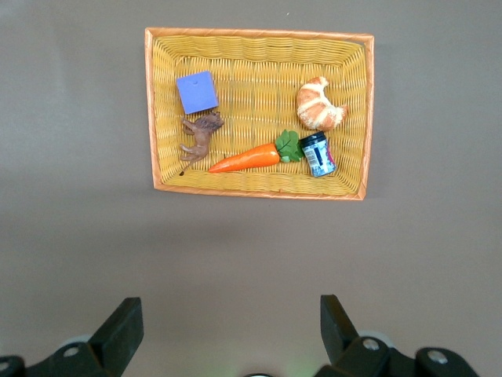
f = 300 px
### Quick check: width of the yellow basket @ (x=259, y=68)? Reply in plain English.
Best guess: 15.6in.

### Tell me the width of the small can @ (x=314, y=145) in the real world. Reply in plain English.
It measures about 1.7in.

### I'd like the real length of the small can @ (x=314, y=145), please. Reply in plain English.
Approximately 3.0in.

### Width of the purple cube @ (x=196, y=88) please. Reply in plain English.
Approximately 2.4in.

